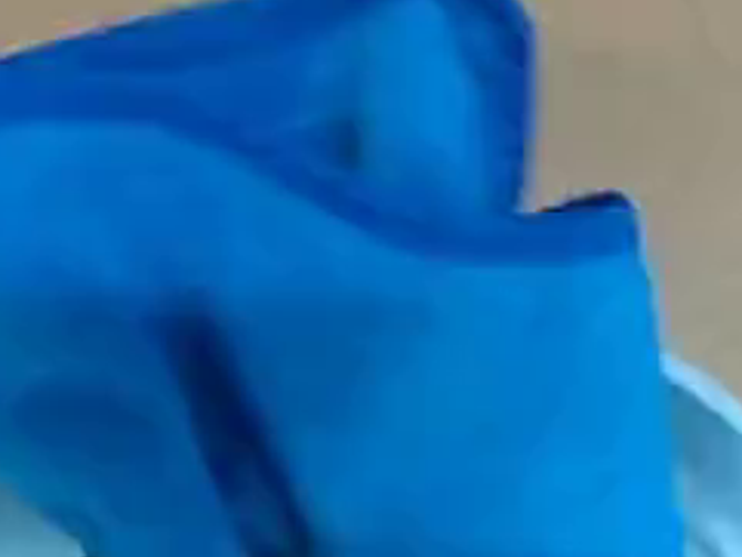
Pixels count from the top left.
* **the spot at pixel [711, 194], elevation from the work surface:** 0.000 metres
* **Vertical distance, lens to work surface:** 0.190 metres
